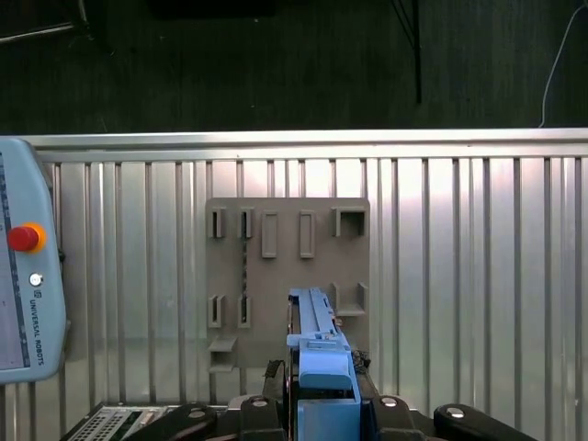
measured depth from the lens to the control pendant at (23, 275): 0.43 m
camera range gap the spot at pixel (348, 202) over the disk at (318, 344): 0.32 m
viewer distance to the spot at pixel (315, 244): 0.46 m
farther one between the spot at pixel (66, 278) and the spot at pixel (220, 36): the spot at pixel (220, 36)
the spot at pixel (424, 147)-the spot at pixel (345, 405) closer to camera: the spot at pixel (345, 405)
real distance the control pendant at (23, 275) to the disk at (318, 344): 0.44 m
